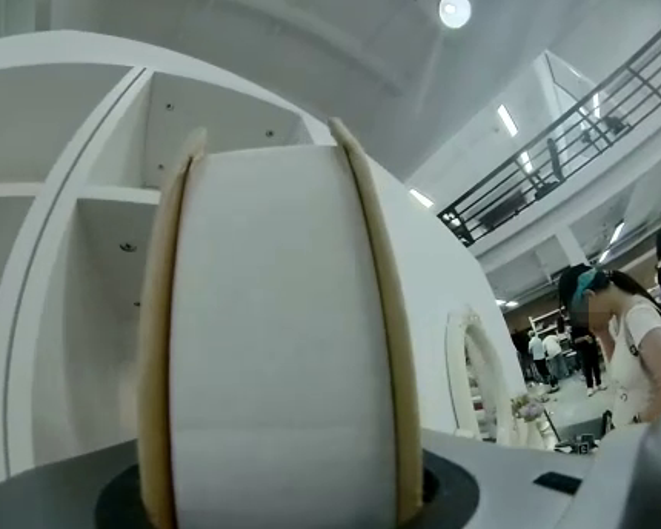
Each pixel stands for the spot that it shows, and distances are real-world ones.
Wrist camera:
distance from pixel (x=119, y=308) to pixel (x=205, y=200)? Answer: 28.2 centimeters.
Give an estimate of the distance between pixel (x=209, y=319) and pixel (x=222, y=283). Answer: 1.1 centimeters.
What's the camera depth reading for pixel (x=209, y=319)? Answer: 5.6 centimeters.
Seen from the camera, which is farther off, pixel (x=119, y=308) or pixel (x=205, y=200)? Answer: Pixel (x=119, y=308).
